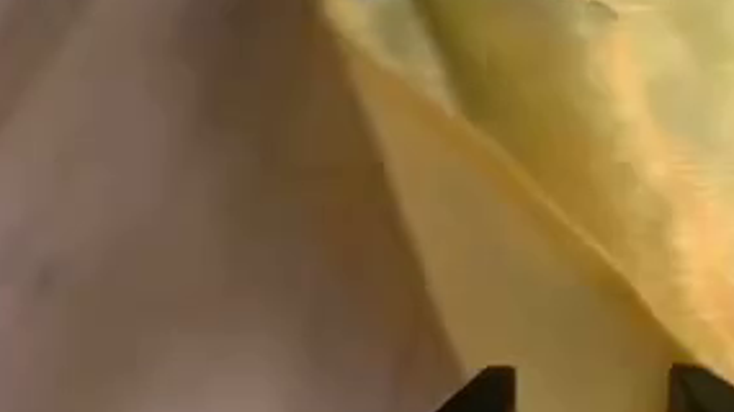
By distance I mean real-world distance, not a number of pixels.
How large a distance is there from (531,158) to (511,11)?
2.9 cm

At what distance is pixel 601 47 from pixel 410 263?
55 mm

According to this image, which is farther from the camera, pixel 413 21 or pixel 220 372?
pixel 413 21

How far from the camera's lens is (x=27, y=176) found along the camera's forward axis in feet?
0.458

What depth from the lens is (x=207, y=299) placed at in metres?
0.136

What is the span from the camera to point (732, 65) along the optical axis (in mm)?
165

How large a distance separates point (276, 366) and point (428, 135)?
1.89 inches

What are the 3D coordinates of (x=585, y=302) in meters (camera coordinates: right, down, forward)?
(0.037, 0.016, 0.137)

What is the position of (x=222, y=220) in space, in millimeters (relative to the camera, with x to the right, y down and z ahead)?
(-22, 3, 141)

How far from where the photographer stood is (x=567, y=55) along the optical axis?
0.501ft

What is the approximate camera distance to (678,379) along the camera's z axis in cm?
9.4

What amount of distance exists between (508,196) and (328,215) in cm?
3.1

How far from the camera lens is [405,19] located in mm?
162

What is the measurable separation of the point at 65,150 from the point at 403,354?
0.203 ft

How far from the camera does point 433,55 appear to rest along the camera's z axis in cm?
16.0

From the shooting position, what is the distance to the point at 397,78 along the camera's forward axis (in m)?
0.152

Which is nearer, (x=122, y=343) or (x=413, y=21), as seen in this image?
(x=122, y=343)

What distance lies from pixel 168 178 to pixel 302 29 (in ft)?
0.124

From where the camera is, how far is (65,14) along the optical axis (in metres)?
0.152

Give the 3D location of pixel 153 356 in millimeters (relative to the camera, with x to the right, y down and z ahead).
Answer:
(-31, 23, 131)
